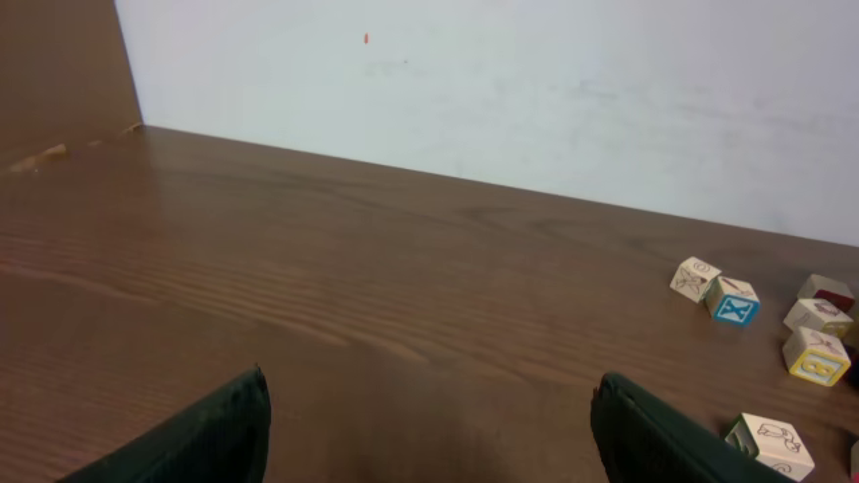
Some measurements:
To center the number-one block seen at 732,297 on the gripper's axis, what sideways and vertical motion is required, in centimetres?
27.2 centimeters right; 14.4 centimeters down
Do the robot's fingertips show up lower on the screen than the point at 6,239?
yes
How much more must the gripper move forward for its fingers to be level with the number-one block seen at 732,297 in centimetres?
around 25.9 centimeters
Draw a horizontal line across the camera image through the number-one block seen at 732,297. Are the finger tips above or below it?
below
